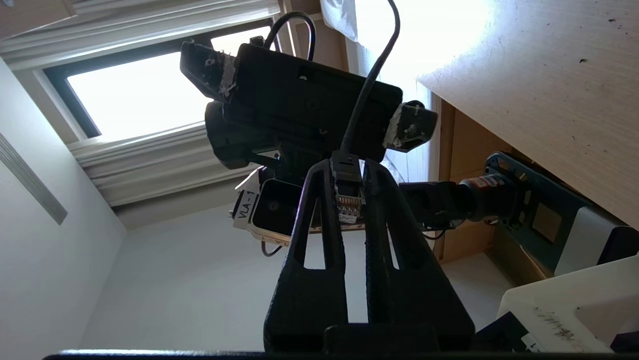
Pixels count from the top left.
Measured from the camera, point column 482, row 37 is 0.50 metres away.
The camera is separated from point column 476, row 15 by 0.50 metres.
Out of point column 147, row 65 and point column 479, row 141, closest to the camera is point column 479, row 141.
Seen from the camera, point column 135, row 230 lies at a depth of 3.45 metres.
